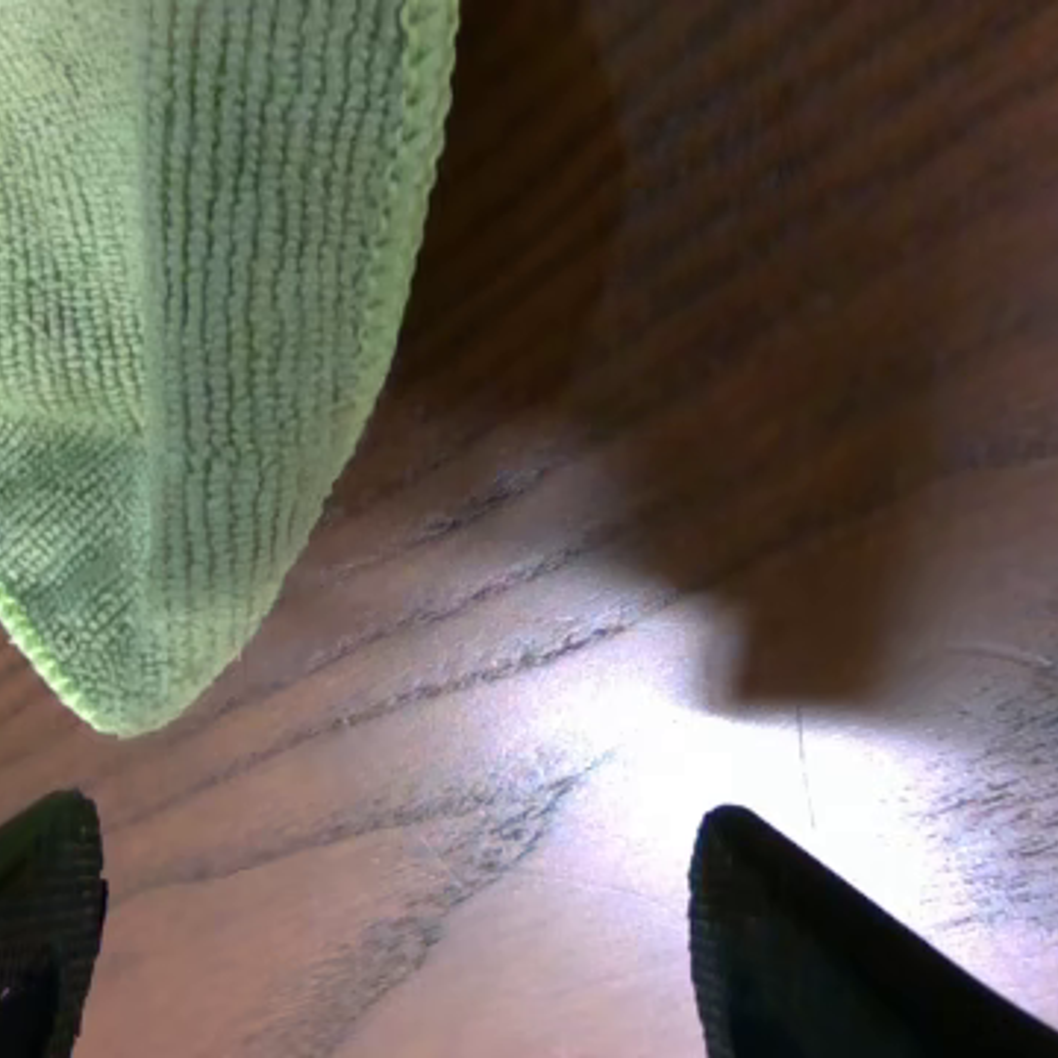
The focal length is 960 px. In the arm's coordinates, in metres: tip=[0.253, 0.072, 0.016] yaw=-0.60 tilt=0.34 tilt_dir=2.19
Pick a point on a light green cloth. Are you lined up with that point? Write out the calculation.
Light green cloth: at (22, 224)
Where the gripper would land: (466, 731)
Error right in the picture ≈ -0.055 m
Error up in the picture ≈ 0.061 m
Picture right, in the arm's axes = (cos(yaw), sin(yaw)) = (cos(-0.60), sin(-0.60)) = (0.825, -0.565)
Picture up, in the arm's axes = (-sin(yaw), cos(yaw)) = (0.565, 0.825)
Move = error right · picture right + error up · picture up = -0.055 · (0.825, -0.565) + 0.061 · (0.565, 0.825) = (-0.011, 0.081) m
New position = tip + move = (0.253, 0.072) + (-0.011, 0.081) = (0.242, 0.153) m
Distance to move = √((-0.011)² + 0.081²) = 0.082 m
Lined up (within 0.02 m)? 0.082 ≥ 0.02, so no
